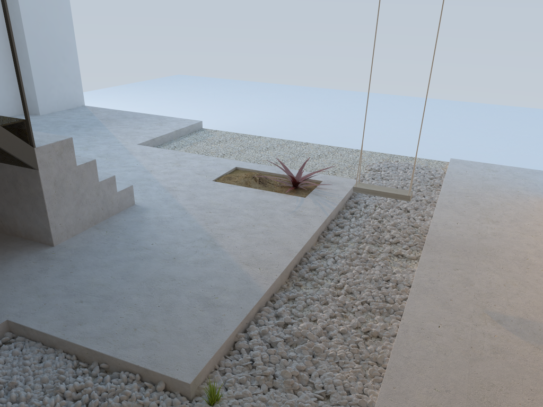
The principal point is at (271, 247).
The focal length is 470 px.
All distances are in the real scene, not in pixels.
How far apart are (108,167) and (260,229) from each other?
7.41 ft

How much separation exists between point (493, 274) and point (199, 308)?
6.96 feet

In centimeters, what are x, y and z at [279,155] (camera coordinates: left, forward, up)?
(-10, 615, 122)

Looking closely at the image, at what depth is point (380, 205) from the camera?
4.56 metres

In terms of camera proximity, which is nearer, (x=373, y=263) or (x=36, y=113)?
(x=373, y=263)

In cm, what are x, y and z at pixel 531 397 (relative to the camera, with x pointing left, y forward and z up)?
(-128, 230, -74)

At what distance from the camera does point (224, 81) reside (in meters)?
16.5

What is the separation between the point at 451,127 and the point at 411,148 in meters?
2.42

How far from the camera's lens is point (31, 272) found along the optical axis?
10.1ft

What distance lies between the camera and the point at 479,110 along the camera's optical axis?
13.1m

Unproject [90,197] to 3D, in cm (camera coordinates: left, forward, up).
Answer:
(142, 366, 39)

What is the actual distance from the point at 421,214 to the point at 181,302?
2.60 metres

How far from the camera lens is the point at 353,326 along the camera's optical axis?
2838 millimetres

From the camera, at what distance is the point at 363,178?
17.3 ft

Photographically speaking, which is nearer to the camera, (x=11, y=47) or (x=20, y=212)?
(x=11, y=47)

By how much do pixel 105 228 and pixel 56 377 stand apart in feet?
5.29

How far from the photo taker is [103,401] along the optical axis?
224 cm

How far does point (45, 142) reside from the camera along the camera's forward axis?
3.22 metres

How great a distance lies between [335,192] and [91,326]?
280 centimetres

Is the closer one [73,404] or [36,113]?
[73,404]

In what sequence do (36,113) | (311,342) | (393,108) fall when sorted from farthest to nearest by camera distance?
1. (393,108)
2. (36,113)
3. (311,342)

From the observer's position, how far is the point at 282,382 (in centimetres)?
237

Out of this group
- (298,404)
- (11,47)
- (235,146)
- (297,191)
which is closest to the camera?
(298,404)
